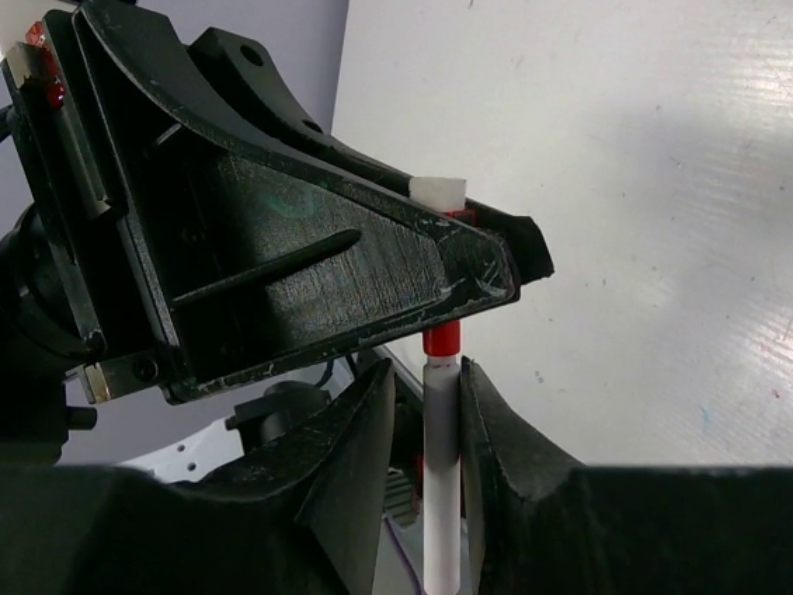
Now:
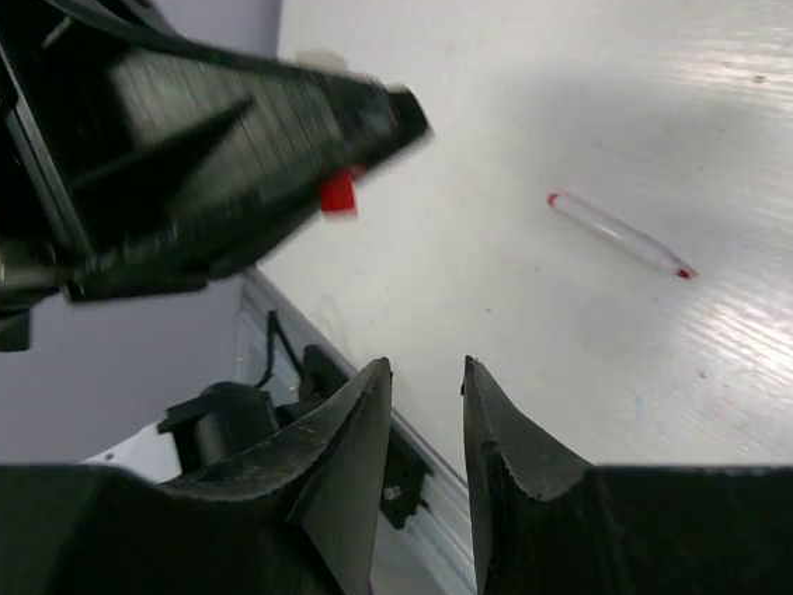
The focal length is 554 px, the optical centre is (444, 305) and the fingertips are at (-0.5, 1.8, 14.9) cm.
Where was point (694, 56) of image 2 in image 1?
[777, 76]
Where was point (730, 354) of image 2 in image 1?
out of view
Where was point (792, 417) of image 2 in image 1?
out of view
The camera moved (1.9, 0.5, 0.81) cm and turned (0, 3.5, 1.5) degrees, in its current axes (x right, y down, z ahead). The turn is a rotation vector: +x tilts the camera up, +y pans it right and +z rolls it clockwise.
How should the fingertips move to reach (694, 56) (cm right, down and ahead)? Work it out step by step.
Same point in image 1: (777, 76)
Lens distortion: small
Corrected for the turn = (777, 76) rotated by (0, -3.5, -1.5) degrees = (727, 76)
Disparity in x = 727 - 694 = 33 px
Pixels from centre = 727 - 444 = 283 px
Depth = (focal length * move right - pixels from centre * move ahead) / disparity = (554 * 1.9 - 283 * 0.81) / 33 = (1052.6 - 229.23) / 33 = 823.37 / 33 = 25.0 cm
Right of the camera ~ 11.4 cm
Down from the camera ~ -11.4 cm
Offset = (right, down, depth) - fingertips = (11.4, -11.4, 25.0) - (-0.5, 1.8, 14.9) = (11.9, -13.2, 10.1) cm
Between the fingers? no
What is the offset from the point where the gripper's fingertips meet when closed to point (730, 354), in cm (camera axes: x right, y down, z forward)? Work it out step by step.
Same point in image 1: out of view, so can't triangulate
Estimated depth ~ 23.9 cm
Right of the camera ~ 12.5 cm
Down from the camera ~ 2.1 cm
Offset = (right, down, depth) - fingertips = (12.5, 2.1, 23.9) - (-0.5, 1.8, 14.9) = (13.0, 0.3, 9.0) cm
Between the fingers? no
